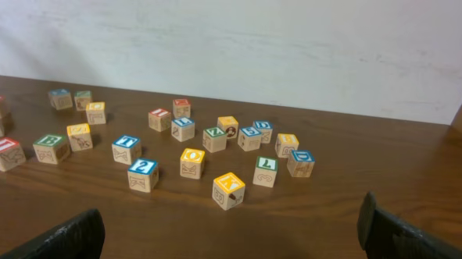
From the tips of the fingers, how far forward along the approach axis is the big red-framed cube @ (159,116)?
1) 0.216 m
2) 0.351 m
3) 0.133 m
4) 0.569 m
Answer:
2
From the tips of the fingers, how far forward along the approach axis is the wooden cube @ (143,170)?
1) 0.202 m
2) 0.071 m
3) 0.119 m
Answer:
1
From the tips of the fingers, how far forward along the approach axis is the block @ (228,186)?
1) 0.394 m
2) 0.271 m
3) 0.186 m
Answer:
3
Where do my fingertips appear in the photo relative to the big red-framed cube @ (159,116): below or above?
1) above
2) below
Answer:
2
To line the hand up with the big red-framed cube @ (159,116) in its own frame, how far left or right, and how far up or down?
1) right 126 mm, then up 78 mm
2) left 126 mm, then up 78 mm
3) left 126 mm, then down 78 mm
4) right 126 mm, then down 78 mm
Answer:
3
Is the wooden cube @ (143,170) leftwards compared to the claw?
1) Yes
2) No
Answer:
1
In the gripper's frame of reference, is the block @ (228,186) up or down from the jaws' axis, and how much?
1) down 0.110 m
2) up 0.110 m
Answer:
1
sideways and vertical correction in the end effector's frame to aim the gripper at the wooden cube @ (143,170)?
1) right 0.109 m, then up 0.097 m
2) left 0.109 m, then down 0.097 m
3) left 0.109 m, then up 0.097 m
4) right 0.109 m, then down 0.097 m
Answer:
2
